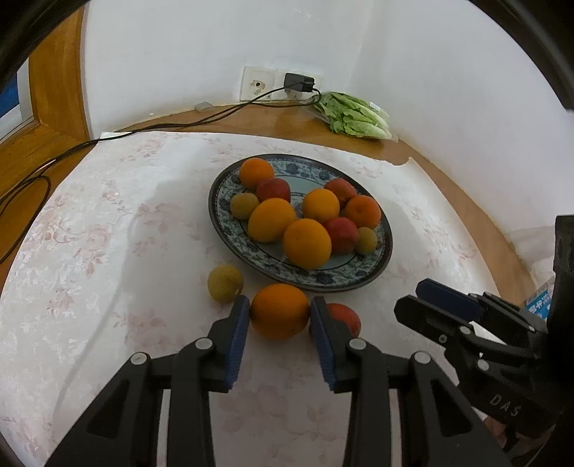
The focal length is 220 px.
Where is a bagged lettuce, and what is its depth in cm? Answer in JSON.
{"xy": [353, 115], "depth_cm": 40.6}
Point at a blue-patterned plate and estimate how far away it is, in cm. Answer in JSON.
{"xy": [323, 284], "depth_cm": 15.1}
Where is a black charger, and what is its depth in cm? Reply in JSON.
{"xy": [300, 83], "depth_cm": 40.0}
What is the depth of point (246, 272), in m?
0.160
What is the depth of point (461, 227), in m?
0.262
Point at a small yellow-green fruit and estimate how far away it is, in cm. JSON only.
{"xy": [225, 284], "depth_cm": 13.1}
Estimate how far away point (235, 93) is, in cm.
40.4
